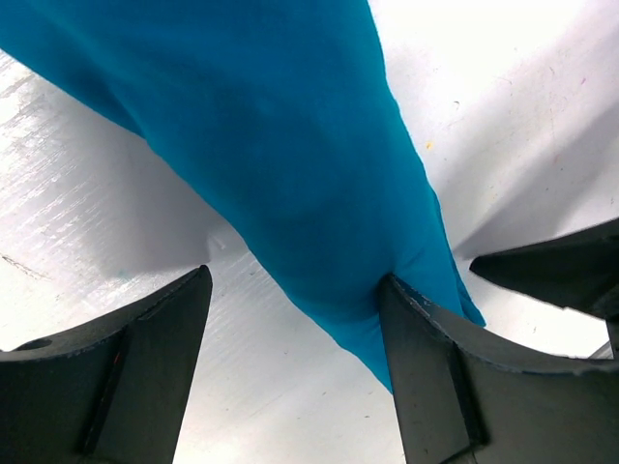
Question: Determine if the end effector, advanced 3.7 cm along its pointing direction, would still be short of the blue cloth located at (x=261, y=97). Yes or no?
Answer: No

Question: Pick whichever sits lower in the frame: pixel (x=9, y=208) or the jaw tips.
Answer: In the frame, the jaw tips appear lower than pixel (x=9, y=208).

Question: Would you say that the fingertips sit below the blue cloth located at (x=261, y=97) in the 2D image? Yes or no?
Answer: Yes.

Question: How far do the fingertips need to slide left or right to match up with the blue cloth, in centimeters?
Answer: Approximately 0.8 cm to the left.

